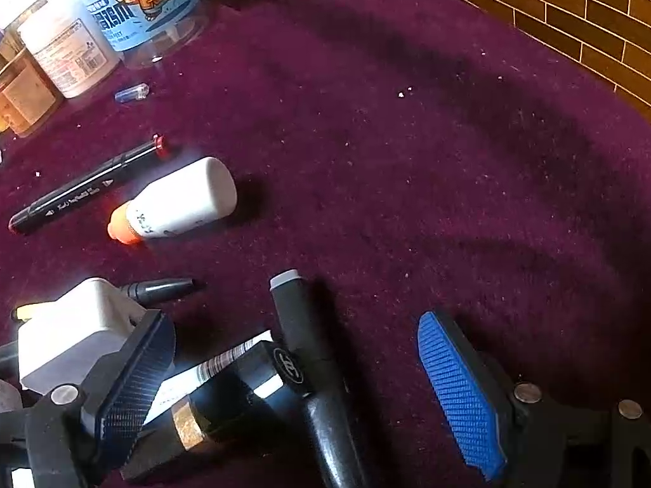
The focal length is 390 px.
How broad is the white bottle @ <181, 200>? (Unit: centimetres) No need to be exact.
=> The true width of the white bottle @ <181, 200> is 3 centimetres.
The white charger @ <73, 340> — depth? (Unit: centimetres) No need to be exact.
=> In camera coordinates, the white charger @ <73, 340> has a depth of 11 centimetres.
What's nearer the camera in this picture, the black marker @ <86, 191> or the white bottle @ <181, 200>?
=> Between the black marker @ <86, 191> and the white bottle @ <181, 200>, the one closer to the camera is the white bottle.
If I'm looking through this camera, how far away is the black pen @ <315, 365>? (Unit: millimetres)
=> The black pen @ <315, 365> sits 111 millimetres from the camera.
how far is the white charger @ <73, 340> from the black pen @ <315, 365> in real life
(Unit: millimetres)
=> From the black pen @ <315, 365> to the white charger @ <73, 340> it is 78 millimetres.
